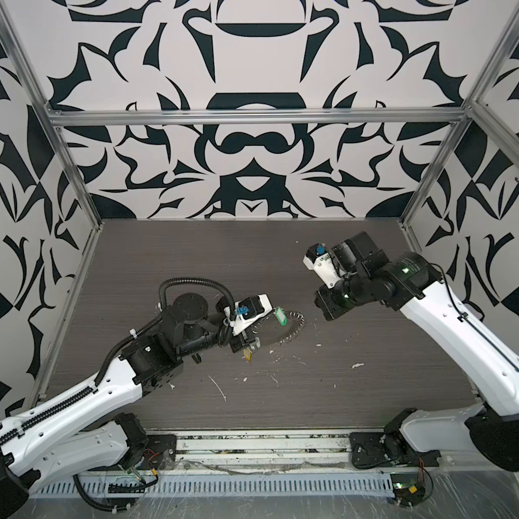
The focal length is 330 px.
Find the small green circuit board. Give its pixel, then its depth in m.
(408, 487), 0.720 m
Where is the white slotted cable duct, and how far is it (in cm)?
(355, 483), 71.8 cm
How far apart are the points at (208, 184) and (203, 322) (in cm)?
72.7
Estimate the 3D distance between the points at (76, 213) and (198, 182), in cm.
44.1
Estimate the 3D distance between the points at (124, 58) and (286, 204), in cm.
68.5
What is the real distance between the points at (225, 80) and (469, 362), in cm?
83.2
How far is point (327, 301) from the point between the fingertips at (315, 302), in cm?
10.5
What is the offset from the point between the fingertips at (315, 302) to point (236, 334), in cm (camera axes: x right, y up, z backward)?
-17.9, -3.5, 15.2
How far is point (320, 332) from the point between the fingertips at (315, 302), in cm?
24.6
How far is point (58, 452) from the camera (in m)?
0.514
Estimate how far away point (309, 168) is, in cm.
110.8
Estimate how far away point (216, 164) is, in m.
1.088
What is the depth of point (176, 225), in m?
1.233
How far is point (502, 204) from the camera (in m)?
0.833
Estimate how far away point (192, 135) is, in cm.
100.7
